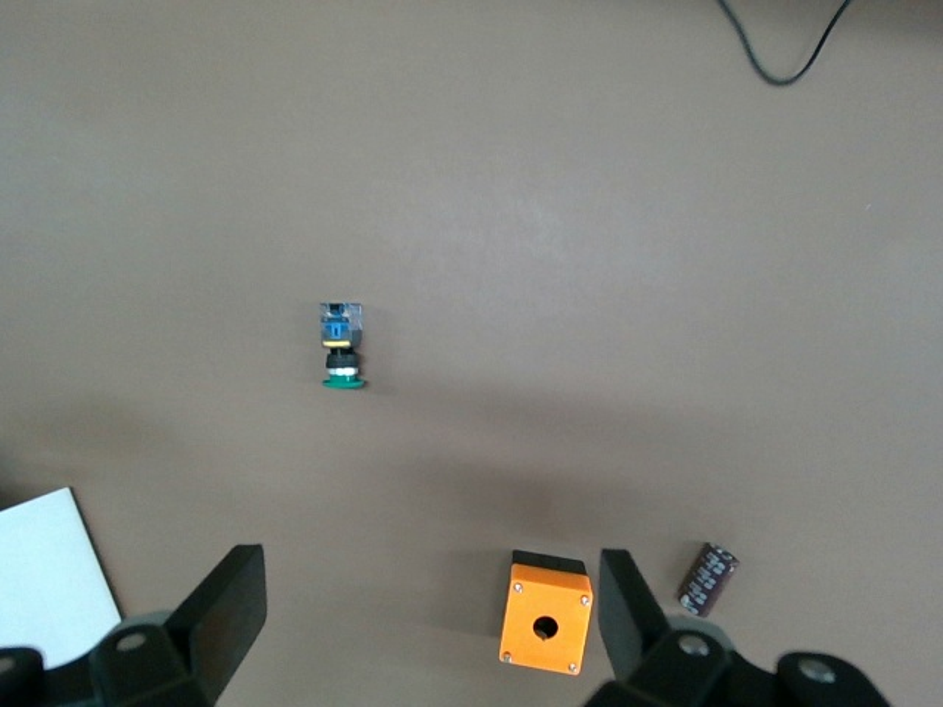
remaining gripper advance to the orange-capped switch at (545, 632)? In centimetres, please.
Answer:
Approx. 32.6 centimetres.
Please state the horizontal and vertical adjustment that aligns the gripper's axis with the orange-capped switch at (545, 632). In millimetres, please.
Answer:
You'd move 78 millimetres to the right and 231 millimetres down.
